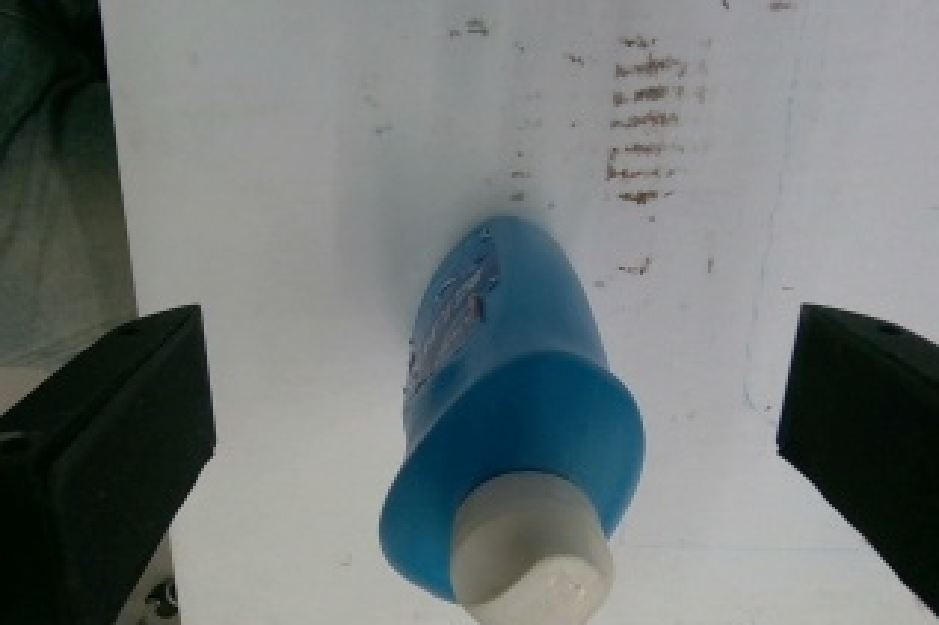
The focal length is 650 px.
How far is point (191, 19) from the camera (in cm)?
27.6
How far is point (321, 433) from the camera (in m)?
0.34
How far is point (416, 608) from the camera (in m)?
0.37
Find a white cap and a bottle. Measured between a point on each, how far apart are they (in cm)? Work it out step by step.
White cap: pixel (534, 564), depth ≈ 11.7 cm
Bottle: pixel (510, 490), depth ≈ 13.2 cm
Gap in the image plane ≈ 1.0 cm
Depth gap = 13.2 − 11.7 = 1.5 cm
Total distance = √(gap in the image plane² + depth gap²) = √(1.0² + 1.5²) = 1.8 cm
